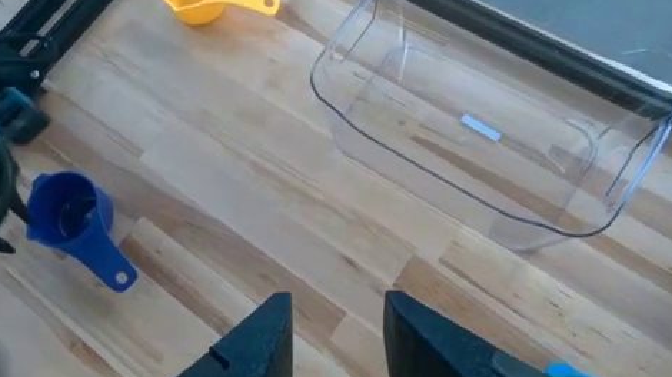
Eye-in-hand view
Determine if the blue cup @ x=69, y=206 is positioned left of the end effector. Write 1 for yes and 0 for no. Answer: 1
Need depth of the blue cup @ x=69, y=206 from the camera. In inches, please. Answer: About 19 in.
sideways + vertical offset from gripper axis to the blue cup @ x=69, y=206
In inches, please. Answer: 10 in to the left, then 3 in down.
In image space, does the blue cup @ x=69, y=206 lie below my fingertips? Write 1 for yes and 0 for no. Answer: 0.
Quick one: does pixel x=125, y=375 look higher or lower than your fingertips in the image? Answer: Lower.
